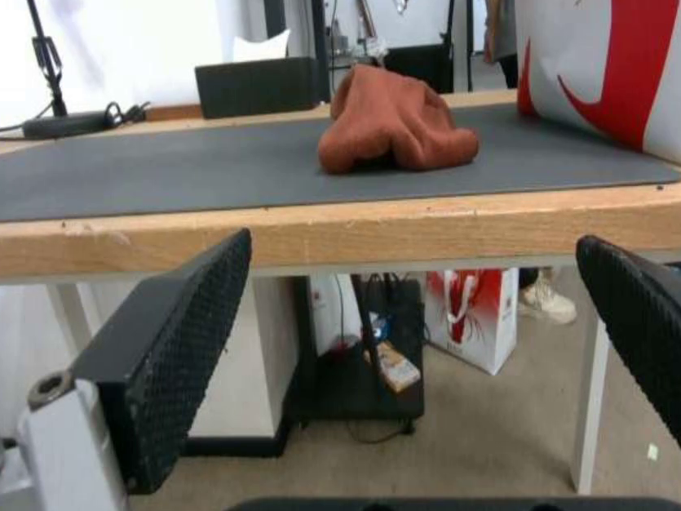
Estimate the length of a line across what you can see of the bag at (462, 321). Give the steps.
True size ≈ 32.6 cm
Opposite edges: (426, 321), (515, 321)
Size in the image = 515 - 426 = 89 px
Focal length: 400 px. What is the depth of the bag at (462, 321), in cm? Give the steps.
Depth = focal length * true size / size in the image = 400 * 32.6 / 89 = 146.5 cm
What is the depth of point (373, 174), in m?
0.323
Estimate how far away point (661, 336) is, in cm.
8.7
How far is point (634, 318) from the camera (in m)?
0.097
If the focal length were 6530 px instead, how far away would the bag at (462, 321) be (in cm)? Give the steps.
Depth = focal length * true size / size in the image = 6530 * 32.6 / 89 = 2391.9 cm
